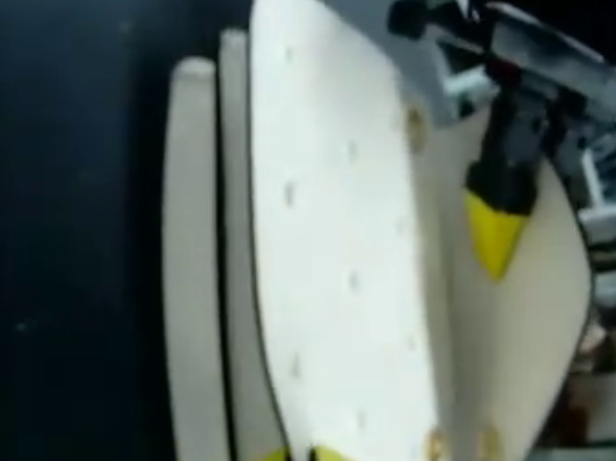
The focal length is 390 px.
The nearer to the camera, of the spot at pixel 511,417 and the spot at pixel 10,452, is the spot at pixel 10,452.
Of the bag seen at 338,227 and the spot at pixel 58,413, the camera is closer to the spot at pixel 58,413.
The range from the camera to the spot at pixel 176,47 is 170 mm.
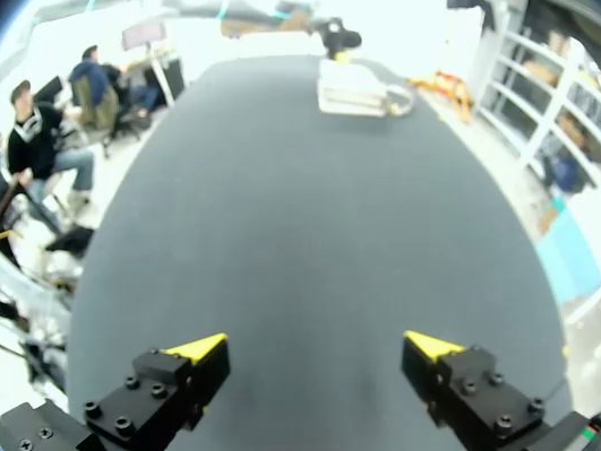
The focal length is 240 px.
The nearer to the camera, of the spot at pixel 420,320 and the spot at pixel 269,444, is the spot at pixel 269,444.
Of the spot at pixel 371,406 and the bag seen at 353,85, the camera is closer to the spot at pixel 371,406.
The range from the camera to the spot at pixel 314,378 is 174 mm.
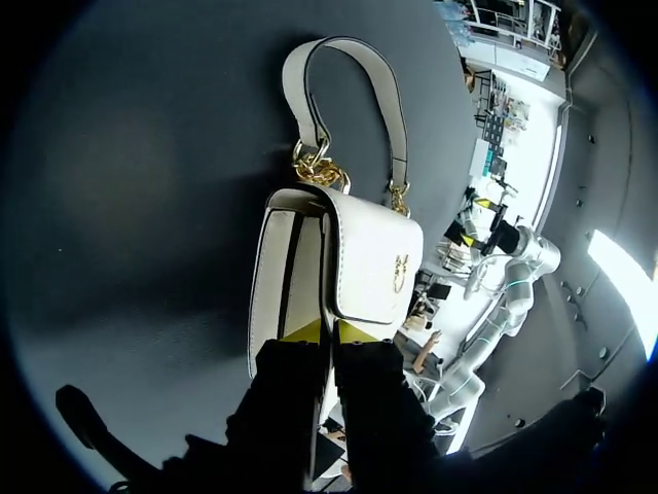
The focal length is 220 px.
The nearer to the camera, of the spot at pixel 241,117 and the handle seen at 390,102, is the spot at pixel 241,117.
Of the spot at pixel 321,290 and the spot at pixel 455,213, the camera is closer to the spot at pixel 321,290.
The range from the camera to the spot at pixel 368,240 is 117 mm.
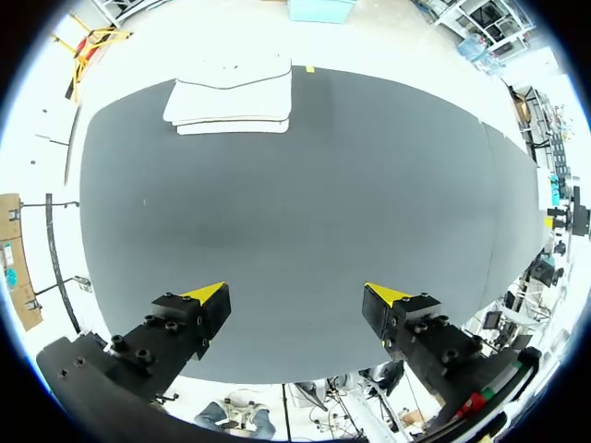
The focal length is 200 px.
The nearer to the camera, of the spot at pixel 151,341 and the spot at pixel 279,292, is the spot at pixel 151,341.
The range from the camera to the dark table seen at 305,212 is 320 mm.
